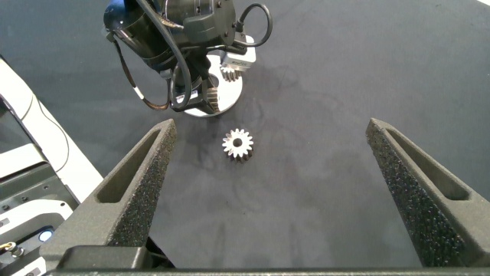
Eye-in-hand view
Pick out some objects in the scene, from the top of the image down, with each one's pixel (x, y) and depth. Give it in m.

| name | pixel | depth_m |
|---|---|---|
| white round plate | [228, 93] | 0.465 |
| silver metal gear | [212, 96] | 0.375 |
| silver metal gear | [238, 144] | 0.429 |

